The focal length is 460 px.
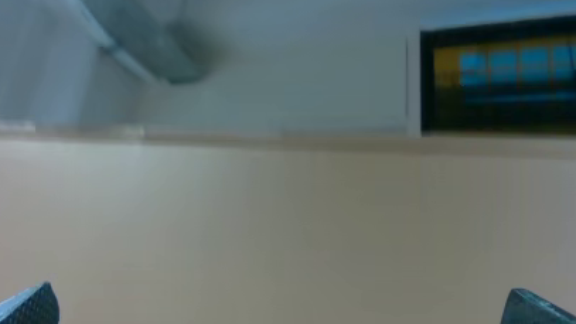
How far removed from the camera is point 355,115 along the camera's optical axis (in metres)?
1.393

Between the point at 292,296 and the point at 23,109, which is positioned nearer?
the point at 292,296

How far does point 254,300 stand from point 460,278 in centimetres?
25.6

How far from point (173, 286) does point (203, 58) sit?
1.165 meters

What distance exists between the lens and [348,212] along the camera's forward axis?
60.6 cm

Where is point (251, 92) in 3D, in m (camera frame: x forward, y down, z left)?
(1.559, -0.237, 0.126)

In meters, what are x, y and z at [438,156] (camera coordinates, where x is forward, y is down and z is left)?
(0.596, -0.008, -0.193)

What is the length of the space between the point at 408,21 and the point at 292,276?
1006 mm

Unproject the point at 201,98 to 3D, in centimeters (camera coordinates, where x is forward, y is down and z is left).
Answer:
(162.8, -22.8, 30.9)

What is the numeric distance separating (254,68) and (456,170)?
1.108 metres

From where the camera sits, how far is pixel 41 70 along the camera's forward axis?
1.804 metres

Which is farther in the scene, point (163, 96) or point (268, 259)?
point (163, 96)

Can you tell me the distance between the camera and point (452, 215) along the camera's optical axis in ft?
1.854

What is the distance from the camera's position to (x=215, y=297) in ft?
2.027

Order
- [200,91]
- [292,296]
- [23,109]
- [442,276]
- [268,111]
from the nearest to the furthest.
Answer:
[442,276] < [292,296] < [268,111] < [200,91] < [23,109]

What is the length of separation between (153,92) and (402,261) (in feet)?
4.485

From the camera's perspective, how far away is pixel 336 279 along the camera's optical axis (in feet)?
1.910

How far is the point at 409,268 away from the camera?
1.839 feet

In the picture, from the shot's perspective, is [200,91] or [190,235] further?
[200,91]

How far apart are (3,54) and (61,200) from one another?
1291 mm

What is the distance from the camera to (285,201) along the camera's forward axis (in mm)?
636

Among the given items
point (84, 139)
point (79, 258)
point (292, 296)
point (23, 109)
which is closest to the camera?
point (292, 296)

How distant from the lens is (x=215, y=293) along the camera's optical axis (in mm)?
620
